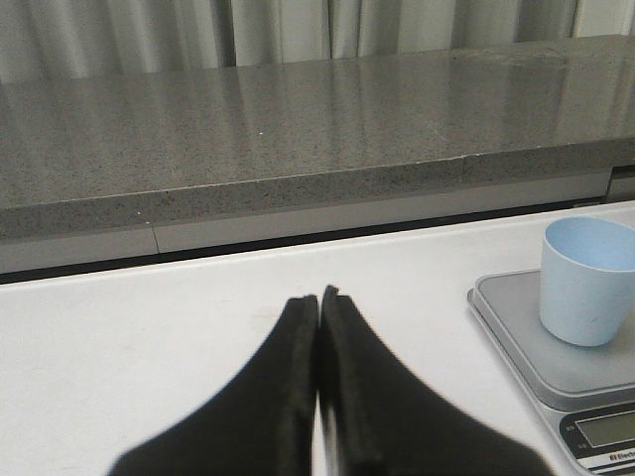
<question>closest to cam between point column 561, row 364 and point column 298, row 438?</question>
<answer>That would be point column 298, row 438.</answer>
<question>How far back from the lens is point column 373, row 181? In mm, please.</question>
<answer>About 574 millimeters from the camera.</answer>
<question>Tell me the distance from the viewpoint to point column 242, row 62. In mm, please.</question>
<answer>1103 millimeters or so.</answer>
